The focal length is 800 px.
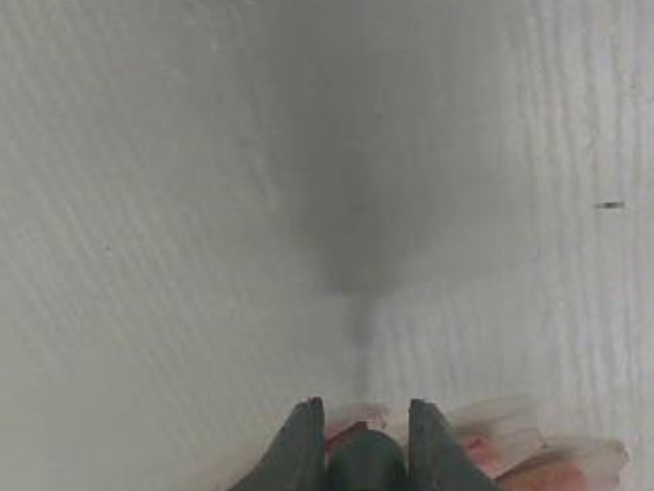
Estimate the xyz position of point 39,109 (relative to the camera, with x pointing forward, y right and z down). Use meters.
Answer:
(0.150, -0.052, -0.024)

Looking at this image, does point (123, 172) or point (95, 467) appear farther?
point (95, 467)

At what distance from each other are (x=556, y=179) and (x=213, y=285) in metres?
0.072

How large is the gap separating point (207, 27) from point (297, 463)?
2.96 inches

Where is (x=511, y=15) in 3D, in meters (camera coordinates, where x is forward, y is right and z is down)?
(0.134, 0.031, -0.038)

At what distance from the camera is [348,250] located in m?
0.160

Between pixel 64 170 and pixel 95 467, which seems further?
pixel 95 467

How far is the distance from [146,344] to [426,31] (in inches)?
3.55

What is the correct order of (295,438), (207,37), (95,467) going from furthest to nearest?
(95,467) → (207,37) → (295,438)

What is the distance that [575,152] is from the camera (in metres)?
0.145

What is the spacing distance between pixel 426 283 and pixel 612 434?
0.204 ft

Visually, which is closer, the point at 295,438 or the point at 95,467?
the point at 295,438

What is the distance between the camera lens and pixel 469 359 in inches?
6.79

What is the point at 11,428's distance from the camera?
195 mm

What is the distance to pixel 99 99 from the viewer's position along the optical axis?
0.148m

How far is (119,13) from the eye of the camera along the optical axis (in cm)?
14.0

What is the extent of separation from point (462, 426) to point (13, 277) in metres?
0.104

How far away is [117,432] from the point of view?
19.3 cm

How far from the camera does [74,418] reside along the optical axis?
19.1 cm

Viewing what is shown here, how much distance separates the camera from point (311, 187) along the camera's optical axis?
0.504ft

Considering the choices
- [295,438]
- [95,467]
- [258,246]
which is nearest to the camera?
[295,438]

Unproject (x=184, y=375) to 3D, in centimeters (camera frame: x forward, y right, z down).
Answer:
(18.1, -3.2, 3.0)

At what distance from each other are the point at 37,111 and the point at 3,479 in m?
0.105
